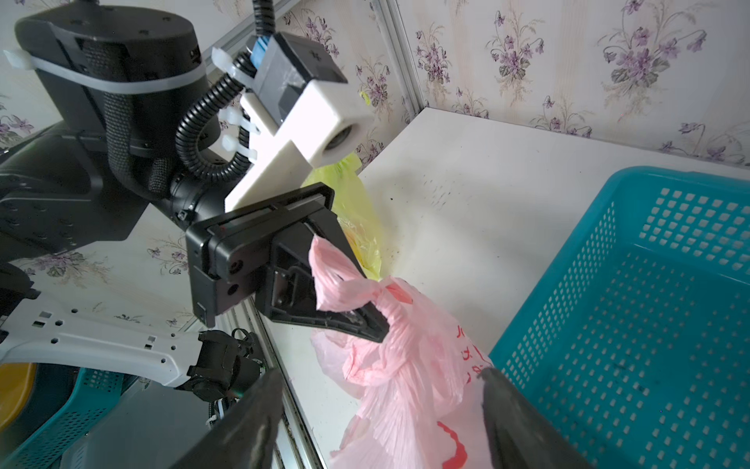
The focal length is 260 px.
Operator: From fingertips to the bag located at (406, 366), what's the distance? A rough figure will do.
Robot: 60mm
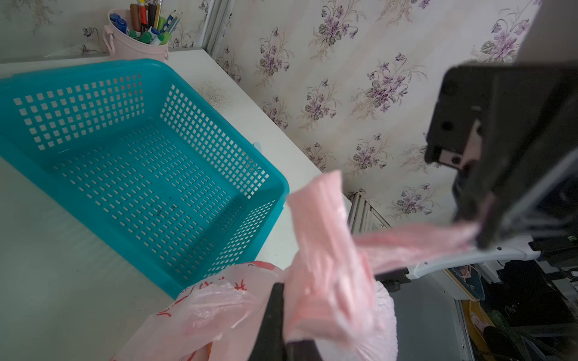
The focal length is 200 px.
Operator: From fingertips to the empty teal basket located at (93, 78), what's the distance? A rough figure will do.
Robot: 401mm
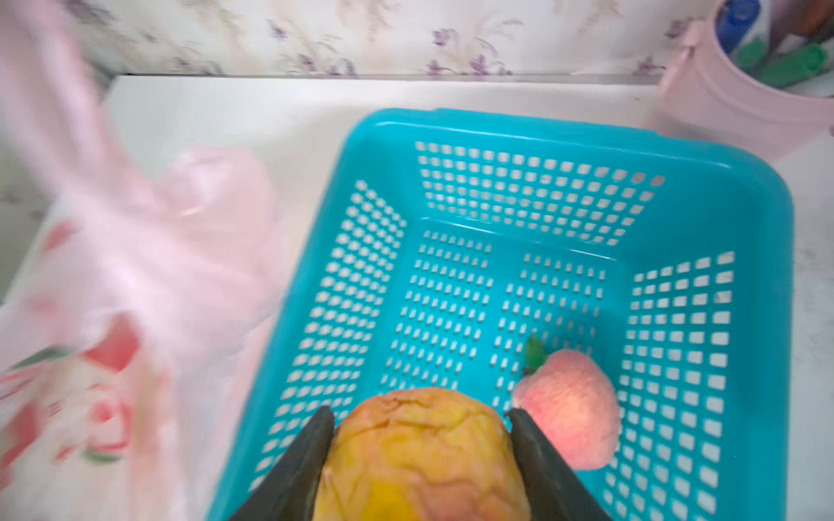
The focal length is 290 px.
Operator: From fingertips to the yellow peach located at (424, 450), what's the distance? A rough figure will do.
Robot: 26mm
